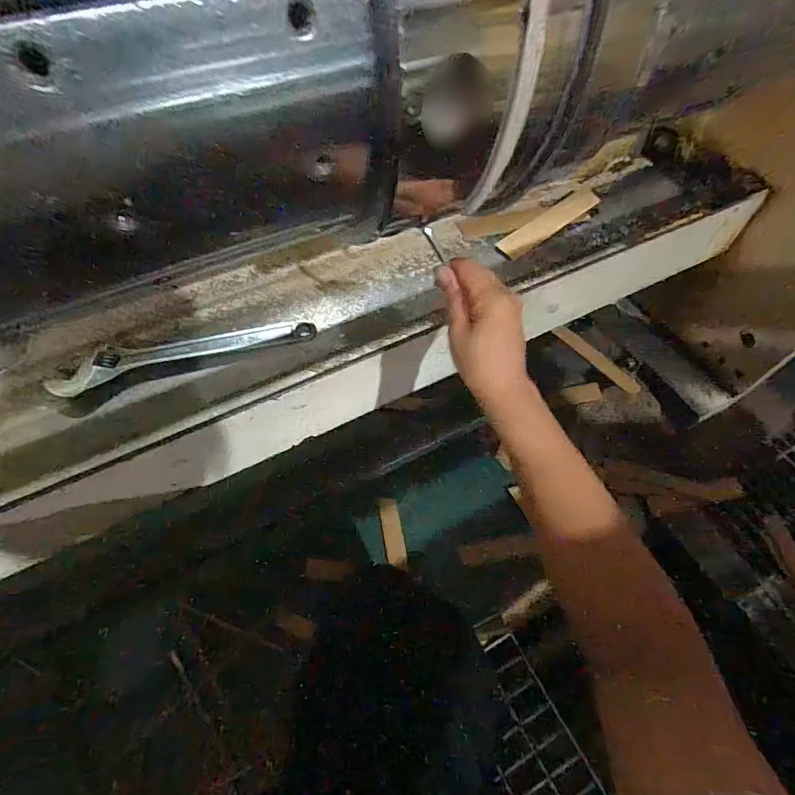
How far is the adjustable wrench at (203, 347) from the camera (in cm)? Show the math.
Opposite edges: (44, 388), (310, 322)
Actual size across the line of sight ≈ 31.9 cm
Apparent size = sqrt((310 - 44)^2 + (388 - 322)^2) = 274 px
Focal length ≈ 450 px
Distance from the camera = focal length * actual size / apparent size = 450 * 31.9 / 274 = 52.4 cm
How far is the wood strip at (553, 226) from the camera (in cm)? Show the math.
Opposite edges: (501, 254), (595, 193)
Actual size across the line of sight ≈ 16.5 cm
Apparent size = sqrt((595 - 501)^2 + (254 - 193)^2) = 112 px
Distance from the camera = focal length * actual size / apparent size = 450 * 16.5 / 112 = 66.3 cm
